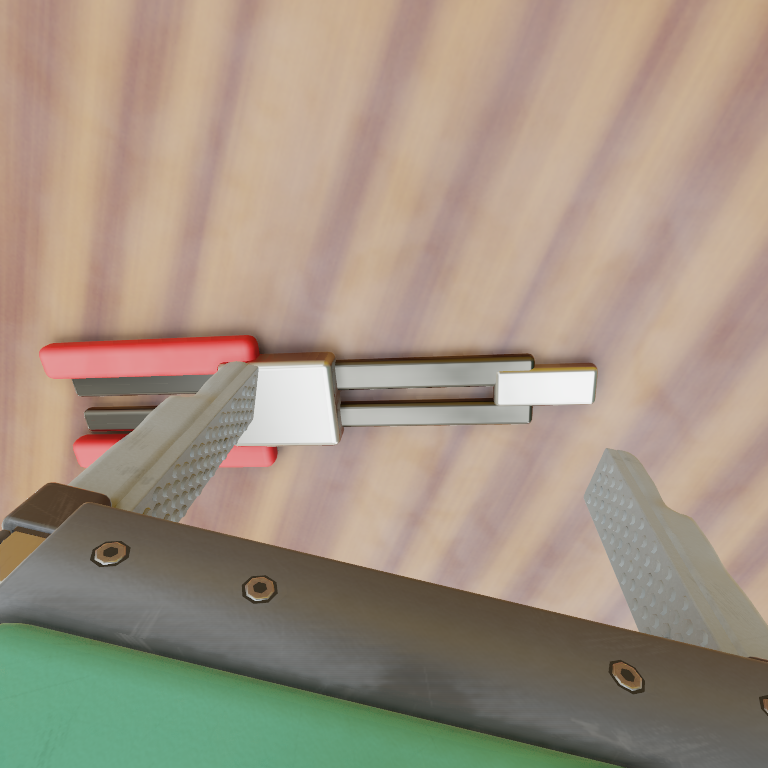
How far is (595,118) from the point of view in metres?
0.21

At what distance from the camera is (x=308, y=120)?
0.22m

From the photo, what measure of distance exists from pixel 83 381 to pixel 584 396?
266 mm

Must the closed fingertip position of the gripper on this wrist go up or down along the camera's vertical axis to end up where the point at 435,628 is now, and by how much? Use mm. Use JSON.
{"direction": "down", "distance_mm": 17}

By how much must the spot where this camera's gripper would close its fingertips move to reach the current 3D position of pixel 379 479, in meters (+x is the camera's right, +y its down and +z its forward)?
(-0.016, 0.040, 0.131)

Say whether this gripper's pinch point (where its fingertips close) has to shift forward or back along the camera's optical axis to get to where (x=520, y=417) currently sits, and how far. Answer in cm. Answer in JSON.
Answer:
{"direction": "forward", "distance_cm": 9.7}

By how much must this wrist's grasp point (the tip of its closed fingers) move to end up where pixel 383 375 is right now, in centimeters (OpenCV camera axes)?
(-1.3, -2.0, 9.5)

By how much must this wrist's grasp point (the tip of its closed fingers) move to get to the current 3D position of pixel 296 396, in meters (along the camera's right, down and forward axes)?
(-0.057, -0.009, 0.094)

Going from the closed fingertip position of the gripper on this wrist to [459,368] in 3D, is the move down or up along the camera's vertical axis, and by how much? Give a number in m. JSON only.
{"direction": "up", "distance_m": 0.023}

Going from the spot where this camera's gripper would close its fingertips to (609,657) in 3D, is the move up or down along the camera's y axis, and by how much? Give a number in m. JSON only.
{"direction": "down", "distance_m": 0.022}

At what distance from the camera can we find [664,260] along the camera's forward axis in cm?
23.0

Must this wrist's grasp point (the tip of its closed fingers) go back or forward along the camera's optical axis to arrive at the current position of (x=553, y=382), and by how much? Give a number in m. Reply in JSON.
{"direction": "forward", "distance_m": 0.086}

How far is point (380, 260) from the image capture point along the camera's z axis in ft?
0.80

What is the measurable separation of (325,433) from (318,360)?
1.56 inches

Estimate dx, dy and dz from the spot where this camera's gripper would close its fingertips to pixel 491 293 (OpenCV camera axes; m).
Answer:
(0.039, -0.059, 0.081)

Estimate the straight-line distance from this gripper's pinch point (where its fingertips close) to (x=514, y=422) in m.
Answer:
0.11

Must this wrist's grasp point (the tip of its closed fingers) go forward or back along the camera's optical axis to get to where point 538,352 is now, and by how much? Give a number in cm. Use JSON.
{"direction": "forward", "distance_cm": 9.0}

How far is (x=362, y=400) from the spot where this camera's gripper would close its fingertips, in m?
0.11

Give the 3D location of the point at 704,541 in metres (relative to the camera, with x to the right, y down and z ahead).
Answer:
(0.077, 0.038, 0.122)
